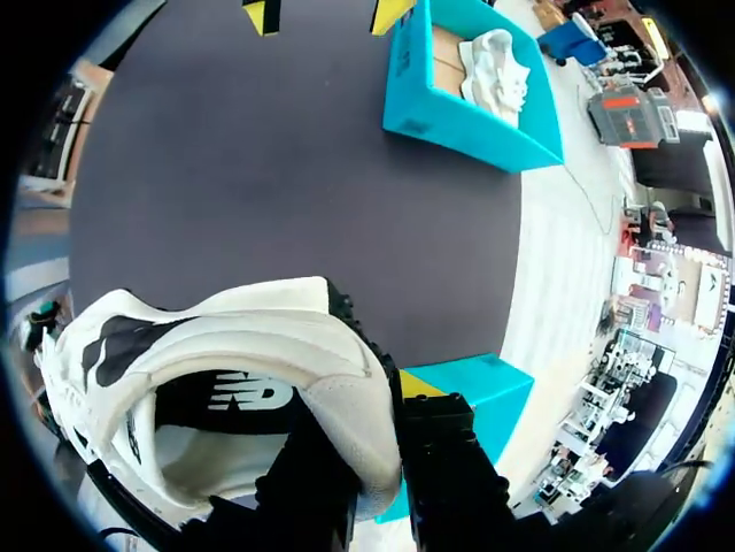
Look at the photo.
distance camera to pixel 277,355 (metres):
0.072
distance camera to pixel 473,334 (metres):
0.469
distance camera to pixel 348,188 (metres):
0.332
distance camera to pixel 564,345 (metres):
2.043
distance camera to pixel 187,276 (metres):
0.269
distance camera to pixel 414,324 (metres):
0.414
